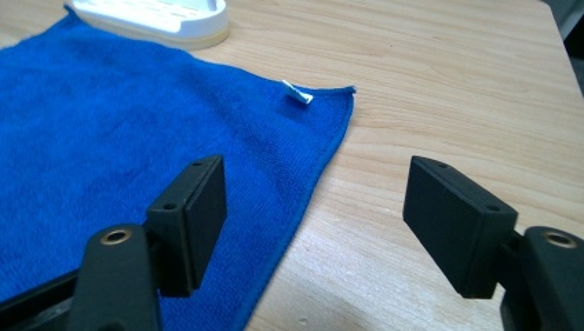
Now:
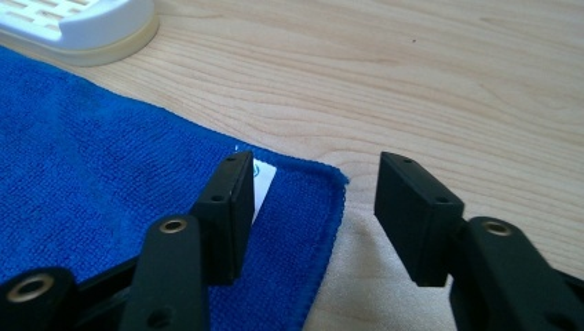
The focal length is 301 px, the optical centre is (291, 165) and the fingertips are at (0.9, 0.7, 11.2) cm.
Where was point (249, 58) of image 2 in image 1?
[289, 50]
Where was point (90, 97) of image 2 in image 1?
[197, 61]
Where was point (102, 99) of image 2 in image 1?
[203, 64]
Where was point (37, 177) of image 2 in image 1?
[171, 97]
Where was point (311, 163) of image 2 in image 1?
[334, 92]
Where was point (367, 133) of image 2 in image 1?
[364, 86]
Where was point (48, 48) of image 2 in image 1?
[166, 38]
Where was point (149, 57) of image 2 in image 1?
[226, 47]
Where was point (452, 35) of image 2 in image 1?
[415, 44]
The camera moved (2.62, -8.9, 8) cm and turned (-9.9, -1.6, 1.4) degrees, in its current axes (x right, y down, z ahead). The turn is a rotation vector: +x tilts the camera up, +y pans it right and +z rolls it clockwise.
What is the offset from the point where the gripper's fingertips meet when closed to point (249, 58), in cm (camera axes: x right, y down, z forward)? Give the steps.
Match in image 1: (289, 50)
Lens distortion: small
With the camera's turn undone = (289, 50) rotated by (9.9, 1.6, -1.4) degrees = (294, -15)
Parallax in y = -15 - 58 = -73 px
Pixels from centre = -15 - 165 = -180 px
Depth = (focal length * move down - pixels from centre * move ahead) / parallax = (301 * (-8.9) - (-180) * 8) / (-73) = (-2678.9 - (-1440)) / (-73) = -1238.9 / (-73) = 17.0 cm
Right of the camera = (x - centre x) * depth / focal length = (249 - 291) * 17.0 / 301 = -2.4 cm
Down from the camera = (y - centre y) * depth / focal length = (58 - 165) * 17.0 / 301 = -6.0 cm
Offset = (right, down, depth) - fingertips = (-2.4, -6.0, 17.0) - (0.9, 0.7, 11.2) = (-3.3, -6.7, 5.8) cm
Between the fingers? no
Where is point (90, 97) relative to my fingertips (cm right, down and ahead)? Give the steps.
Match in image 1: (197, 61)
Lens distortion: small
With the camera's turn undone = (197, 61) rotated by (9.9, 1.6, -1.4) degrees = (196, 2)
Parallax in x = 196 - 90 = 106 px
Pixels from centre = 196 - 291 = -95 px
Depth = (focal length * move right - pixels from centre * move ahead) / parallax = (301 * 2.62 - (-95) * 8) / 106 = (788.62 - (-760)) / 106 = 1548.62 / 106 = 14.6 cm
Right of the camera: about -9.9 cm
Down from the camera: about -3.3 cm
Offset = (right, down, depth) - fingertips = (-9.9, -3.3, 14.6) - (0.9, 0.7, 11.2) = (-10.8, -4.0, 3.4) cm
Between the fingers? no
